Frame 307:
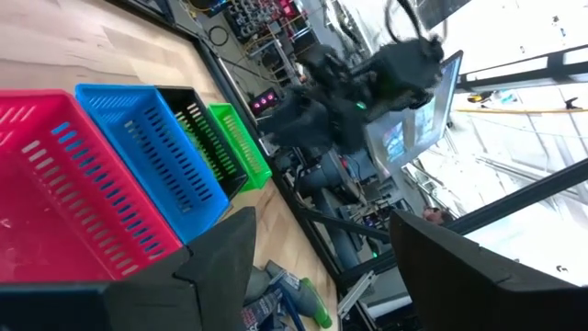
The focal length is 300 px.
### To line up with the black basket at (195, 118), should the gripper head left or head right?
left

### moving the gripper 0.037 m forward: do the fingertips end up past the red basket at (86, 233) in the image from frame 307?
no

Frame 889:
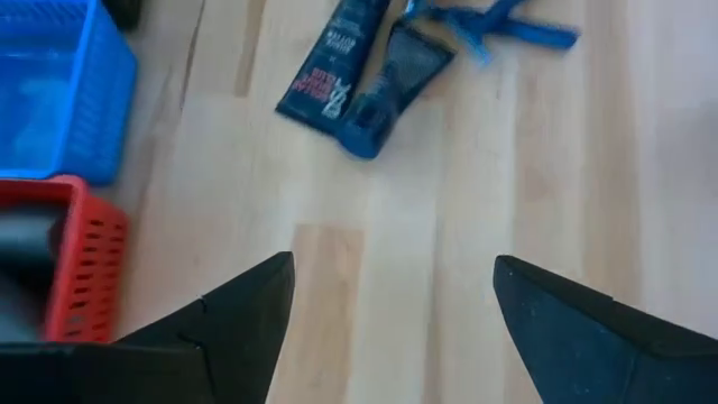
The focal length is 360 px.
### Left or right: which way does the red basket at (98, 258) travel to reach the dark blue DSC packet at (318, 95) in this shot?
right

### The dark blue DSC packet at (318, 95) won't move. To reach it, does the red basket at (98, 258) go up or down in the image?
up

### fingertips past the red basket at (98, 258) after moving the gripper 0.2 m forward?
yes

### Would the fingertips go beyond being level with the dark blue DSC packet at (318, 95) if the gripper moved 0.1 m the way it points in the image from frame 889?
no

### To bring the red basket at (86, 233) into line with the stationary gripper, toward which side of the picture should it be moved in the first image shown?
right

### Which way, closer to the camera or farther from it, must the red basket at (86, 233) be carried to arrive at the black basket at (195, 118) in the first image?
farther

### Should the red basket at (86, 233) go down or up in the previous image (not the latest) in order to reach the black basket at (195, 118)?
up

